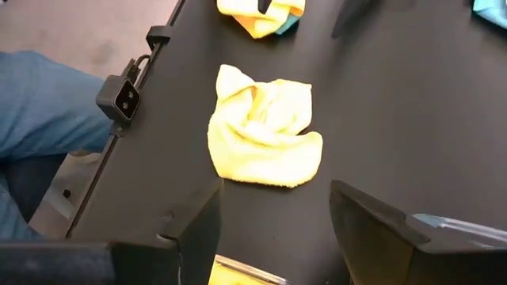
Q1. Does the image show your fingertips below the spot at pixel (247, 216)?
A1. no

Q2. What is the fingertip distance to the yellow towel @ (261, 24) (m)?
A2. roughly 0.373 m

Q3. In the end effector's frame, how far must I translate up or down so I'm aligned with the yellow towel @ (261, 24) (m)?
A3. up by 0.093 m

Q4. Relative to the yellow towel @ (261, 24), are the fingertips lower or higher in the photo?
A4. lower

